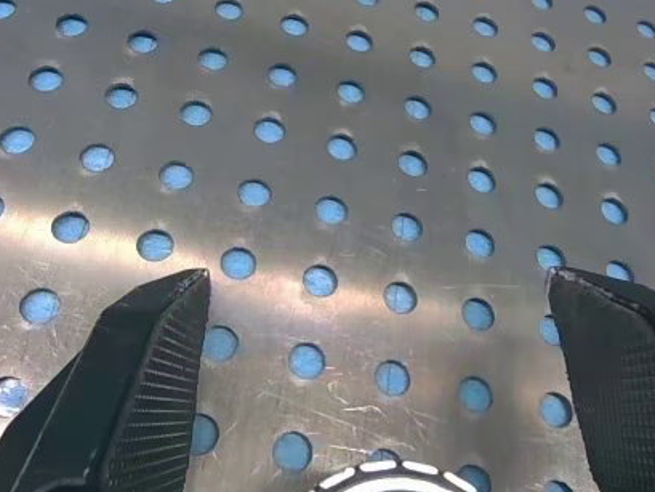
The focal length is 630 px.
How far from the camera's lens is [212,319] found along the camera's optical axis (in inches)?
4.86

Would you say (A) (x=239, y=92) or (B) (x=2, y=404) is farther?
(A) (x=239, y=92)

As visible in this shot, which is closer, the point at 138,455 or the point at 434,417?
the point at 138,455

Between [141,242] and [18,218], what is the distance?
0.081ft

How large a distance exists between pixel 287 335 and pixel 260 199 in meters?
0.031

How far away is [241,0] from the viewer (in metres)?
0.160

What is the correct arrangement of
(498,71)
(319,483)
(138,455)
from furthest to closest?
(498,71) > (319,483) > (138,455)

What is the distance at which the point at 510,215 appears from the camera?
0.490 ft

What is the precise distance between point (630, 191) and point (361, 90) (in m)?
0.073

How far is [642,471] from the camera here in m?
0.077

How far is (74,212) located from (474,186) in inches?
3.54

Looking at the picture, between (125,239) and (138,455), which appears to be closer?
(138,455)

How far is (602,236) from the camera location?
153mm

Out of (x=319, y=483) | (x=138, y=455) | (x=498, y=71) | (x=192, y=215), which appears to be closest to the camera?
(x=138, y=455)

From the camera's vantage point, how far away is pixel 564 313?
0.101m

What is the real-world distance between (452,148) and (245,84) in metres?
0.052

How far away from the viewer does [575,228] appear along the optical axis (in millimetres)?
152

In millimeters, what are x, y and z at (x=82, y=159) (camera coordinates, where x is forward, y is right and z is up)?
(131, -52, 18)

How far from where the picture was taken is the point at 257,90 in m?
0.149

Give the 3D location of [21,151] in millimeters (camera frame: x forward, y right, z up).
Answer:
(129, -64, 20)

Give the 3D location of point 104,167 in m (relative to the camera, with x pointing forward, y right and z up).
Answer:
(0.132, -0.047, 0.017)

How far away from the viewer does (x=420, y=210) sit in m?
0.144

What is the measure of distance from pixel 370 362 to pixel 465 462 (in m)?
0.025
